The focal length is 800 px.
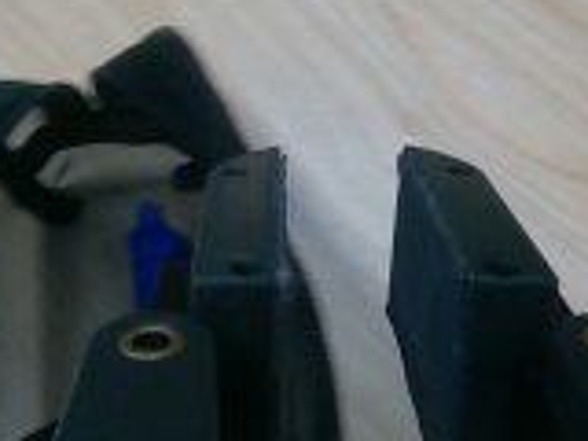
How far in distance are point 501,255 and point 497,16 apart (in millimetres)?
220

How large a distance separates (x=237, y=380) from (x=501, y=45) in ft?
0.729

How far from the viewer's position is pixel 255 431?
80 mm

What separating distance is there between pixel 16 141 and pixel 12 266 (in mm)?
40

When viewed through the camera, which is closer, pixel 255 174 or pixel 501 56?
pixel 255 174

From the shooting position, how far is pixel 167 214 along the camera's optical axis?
24.5 centimetres

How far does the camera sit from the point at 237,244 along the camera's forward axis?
83 mm

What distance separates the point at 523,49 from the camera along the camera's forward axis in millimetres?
272

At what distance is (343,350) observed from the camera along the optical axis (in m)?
0.222

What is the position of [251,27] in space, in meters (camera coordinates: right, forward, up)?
(-0.015, 0.282, 0.069)

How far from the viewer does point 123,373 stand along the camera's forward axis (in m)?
0.067

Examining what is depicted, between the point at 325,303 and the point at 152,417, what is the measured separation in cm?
16.7

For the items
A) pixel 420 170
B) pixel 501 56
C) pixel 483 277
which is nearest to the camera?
pixel 483 277

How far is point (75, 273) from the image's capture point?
237 mm

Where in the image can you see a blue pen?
[152,244]

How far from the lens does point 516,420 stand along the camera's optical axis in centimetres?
8.0

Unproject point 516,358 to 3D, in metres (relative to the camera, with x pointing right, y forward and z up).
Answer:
(0.021, 0.078, -0.013)
